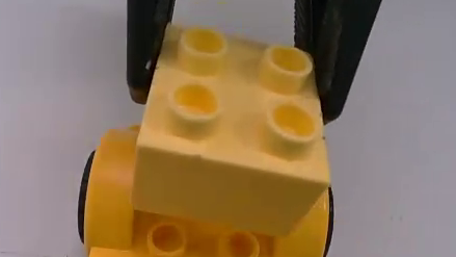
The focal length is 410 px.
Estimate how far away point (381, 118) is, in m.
0.16
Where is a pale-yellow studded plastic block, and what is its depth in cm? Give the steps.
Pixel: (230, 182)
Edge pixels: (144, 113), (327, 149)
Size in pixels = sqrt((327 - 144)^2 + (149 - 113)^2) = 187 px
Actual size ≈ 3.2 cm
Depth = focal length * actual size / size in pixels = 410 * 3.2 / 187 = 7.0 cm
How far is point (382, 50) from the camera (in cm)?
18.5
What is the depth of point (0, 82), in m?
0.16
